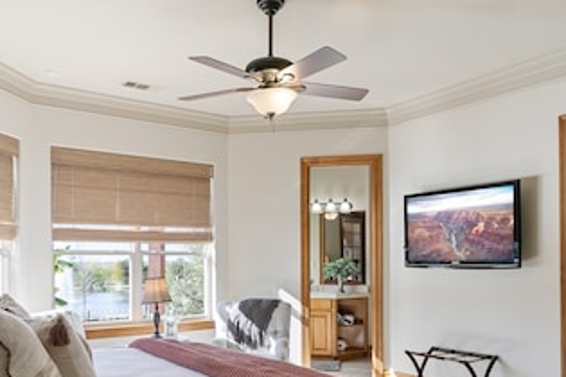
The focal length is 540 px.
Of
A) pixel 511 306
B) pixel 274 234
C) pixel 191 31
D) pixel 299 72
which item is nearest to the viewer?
pixel 299 72

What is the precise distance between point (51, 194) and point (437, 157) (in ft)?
11.7

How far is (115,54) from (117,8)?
739 mm

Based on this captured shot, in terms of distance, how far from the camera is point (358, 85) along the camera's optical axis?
4.97m

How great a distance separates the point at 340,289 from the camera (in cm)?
752

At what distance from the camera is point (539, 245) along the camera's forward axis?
4491 mm

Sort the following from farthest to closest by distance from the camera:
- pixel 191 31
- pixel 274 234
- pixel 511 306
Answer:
1. pixel 274 234
2. pixel 511 306
3. pixel 191 31

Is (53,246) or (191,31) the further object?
(53,246)

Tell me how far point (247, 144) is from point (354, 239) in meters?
3.17

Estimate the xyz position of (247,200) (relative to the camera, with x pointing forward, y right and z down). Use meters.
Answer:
(5.75, -0.39, 0.14)

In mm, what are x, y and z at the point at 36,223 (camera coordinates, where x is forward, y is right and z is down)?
(4496, -2094, 303)

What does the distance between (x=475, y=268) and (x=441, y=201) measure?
0.68 m

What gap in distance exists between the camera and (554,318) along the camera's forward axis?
430cm

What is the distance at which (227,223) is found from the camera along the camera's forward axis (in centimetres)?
570

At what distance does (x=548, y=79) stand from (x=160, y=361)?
12.2 feet

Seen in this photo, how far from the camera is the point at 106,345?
187 inches

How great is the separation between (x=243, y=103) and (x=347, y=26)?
1698 millimetres

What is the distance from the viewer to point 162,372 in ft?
8.22

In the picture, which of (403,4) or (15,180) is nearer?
(403,4)

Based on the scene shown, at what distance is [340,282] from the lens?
7908 mm

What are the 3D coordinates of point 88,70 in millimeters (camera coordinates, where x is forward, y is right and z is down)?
(4465, -1574, -931)

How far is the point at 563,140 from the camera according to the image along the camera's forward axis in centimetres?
442

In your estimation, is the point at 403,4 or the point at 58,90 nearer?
the point at 403,4
